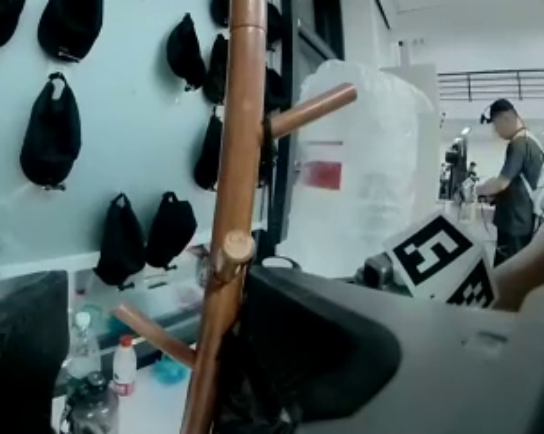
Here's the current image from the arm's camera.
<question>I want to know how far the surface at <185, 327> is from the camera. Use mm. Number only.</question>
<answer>1070</answer>
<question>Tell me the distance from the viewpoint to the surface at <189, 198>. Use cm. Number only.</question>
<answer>94.2</answer>
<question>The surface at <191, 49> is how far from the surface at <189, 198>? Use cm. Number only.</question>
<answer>51.7</answer>
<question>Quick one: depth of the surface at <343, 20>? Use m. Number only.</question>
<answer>1.945</answer>
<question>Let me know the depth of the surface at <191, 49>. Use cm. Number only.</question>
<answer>70.5</answer>
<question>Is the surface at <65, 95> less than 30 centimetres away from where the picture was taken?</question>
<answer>No.</answer>
